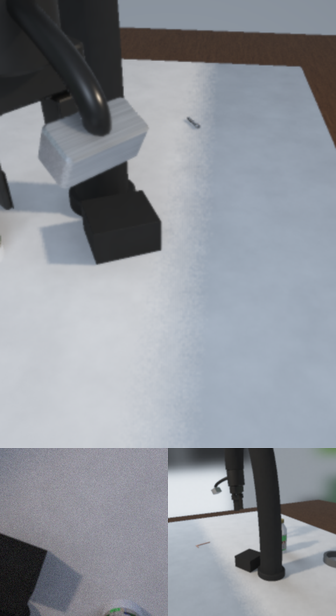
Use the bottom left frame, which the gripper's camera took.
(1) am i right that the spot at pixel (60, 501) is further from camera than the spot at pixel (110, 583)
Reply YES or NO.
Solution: NO.
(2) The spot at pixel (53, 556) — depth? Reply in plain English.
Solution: The estimated depth of the spot at pixel (53, 556) from the camera is 11.8 in.
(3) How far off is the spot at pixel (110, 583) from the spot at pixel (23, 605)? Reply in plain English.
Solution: From the spot at pixel (23, 605) to the spot at pixel (110, 583) it is 4.2 in.
